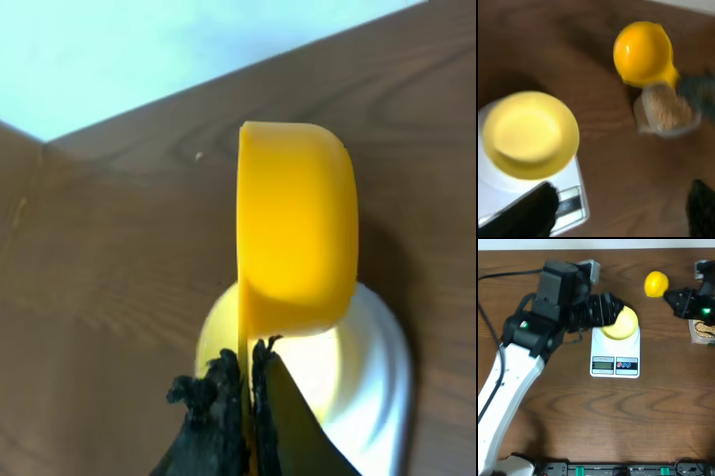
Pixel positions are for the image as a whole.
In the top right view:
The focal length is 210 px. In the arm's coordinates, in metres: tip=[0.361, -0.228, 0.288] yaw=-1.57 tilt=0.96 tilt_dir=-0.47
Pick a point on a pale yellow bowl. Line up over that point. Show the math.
Pale yellow bowl: at (531, 132)
Spot straight below the gripper: (517, 196)
Error right in the picture ≈ -0.003 m
Error up in the picture ≈ 0.088 m
Picture right, in the arm's axes = (cos(yaw), sin(yaw)) = (cos(-1.57), sin(-1.57)) = (0.001, -1.000)
Picture up, in the arm's axes = (-sin(yaw), cos(yaw)) = (1.000, 0.001)
Move = error right × picture right + error up × picture up = -0.003 × (0.001, -1.000) + 0.088 × (1.000, 0.001) = (0.088, 0.003) m
Goal = tip + move = (0.361, -0.228) + (0.088, 0.003) = (0.449, -0.225) m
Distance to move = √(0.088² + 0.003²) = 0.088 m
Already lined up (within 0.02 m)? 0.088 ≥ 0.02, so no
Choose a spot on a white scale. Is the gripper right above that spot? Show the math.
White scale: at (485, 197)
Spot straight below the gripper: (517, 196)
Error right in the picture ≈ -0.042 m
Error up in the picture ≈ -0.002 m
Picture right, in the arm's axes = (cos(yaw), sin(yaw)) = (cos(-1.57), sin(-1.57)) = (0.001, -1.000)
Picture up, in the arm's axes = (-sin(yaw), cos(yaw)) = (1.000, 0.001)
Move = error right × picture right + error up × picture up = -0.042 × (0.001, -1.000) + (-0.002) × (1.000, 0.001) = (-0.002, 0.042) m
Goal = tip + move = (0.361, -0.228) + (-0.002, 0.042) = (0.359, -0.186) m
Distance to move = √((-0.002)² + 0.042²) = 0.042 m
Lined up (within 0.02 m)? 0.042 ≥ 0.02, so no
